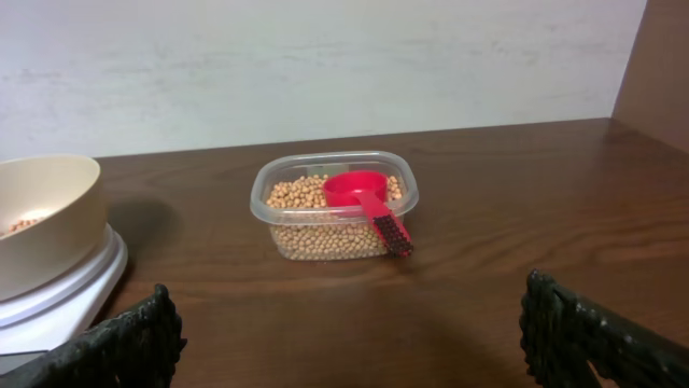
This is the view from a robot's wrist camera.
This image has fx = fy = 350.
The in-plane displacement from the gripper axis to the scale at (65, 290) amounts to 23.3 cm to the left and 12.4 cm down.
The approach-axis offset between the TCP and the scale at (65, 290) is 15.6 cm.
